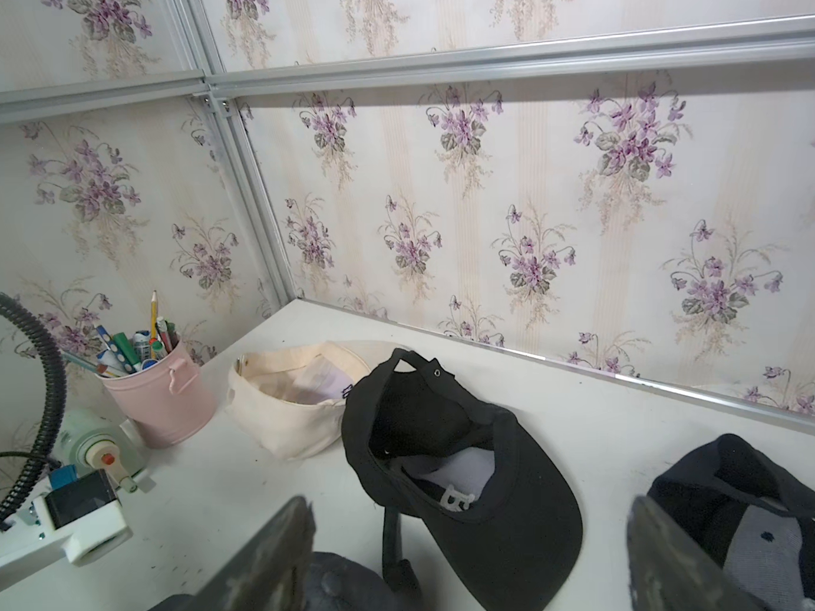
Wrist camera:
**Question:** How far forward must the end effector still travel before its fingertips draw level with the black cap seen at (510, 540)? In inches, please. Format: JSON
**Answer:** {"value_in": 6.6}

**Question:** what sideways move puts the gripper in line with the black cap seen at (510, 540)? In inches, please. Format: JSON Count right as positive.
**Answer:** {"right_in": 1.7}

